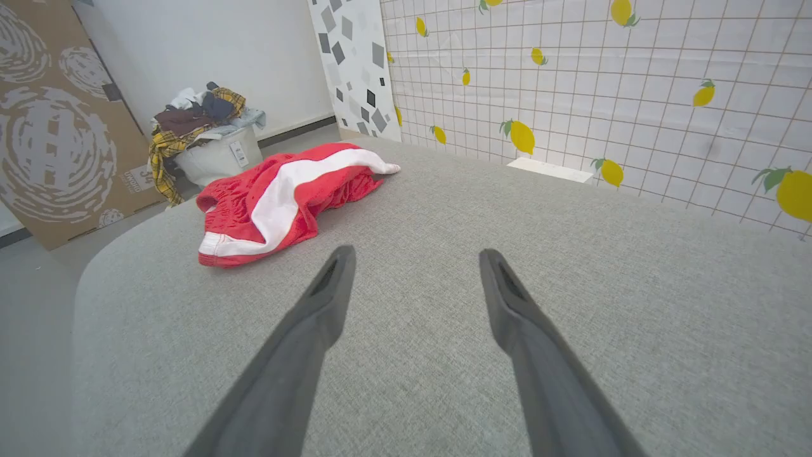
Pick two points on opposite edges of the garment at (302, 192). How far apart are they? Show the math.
True span ~ 19.3 cm
Edge pixels: (204, 233), (382, 159)
Apparent span = sqrt((382 - 204)**2 + (233 - 159)**2) = 193 px
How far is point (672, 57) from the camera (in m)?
0.54
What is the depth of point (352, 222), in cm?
33.2
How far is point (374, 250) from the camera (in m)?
0.29
